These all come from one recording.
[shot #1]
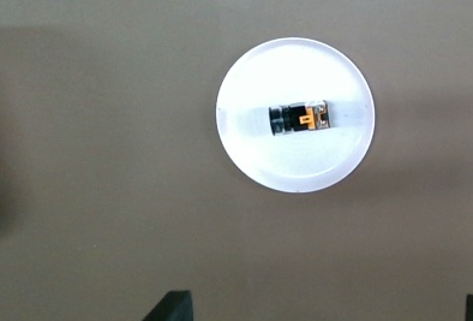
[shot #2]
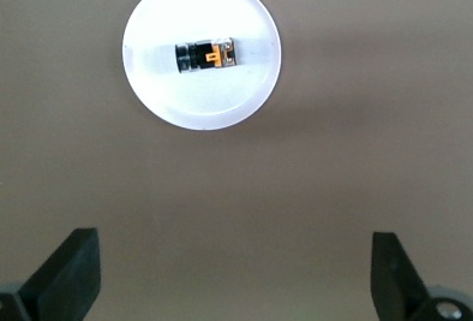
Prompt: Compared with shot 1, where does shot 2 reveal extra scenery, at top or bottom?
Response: Bottom

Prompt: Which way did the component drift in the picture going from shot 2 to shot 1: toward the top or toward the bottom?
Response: Toward the bottom

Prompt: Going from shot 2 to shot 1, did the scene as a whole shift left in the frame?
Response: No

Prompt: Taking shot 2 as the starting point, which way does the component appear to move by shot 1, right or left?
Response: Right

